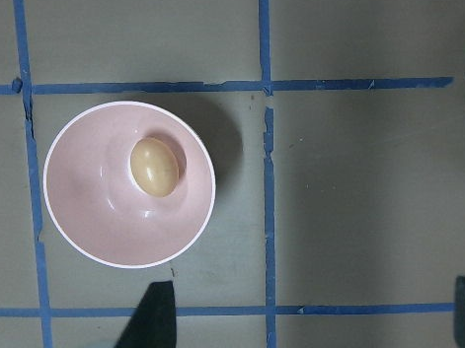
### Give the horizontal offset in the image from the fingertips to the egg at pixel (156, 168). Report lengths in centimeters. Answer in a sentence.
My estimate is 12.4 centimeters to the left.

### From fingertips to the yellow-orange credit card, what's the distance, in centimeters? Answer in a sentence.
This photo doesn't show any yellow-orange credit card.

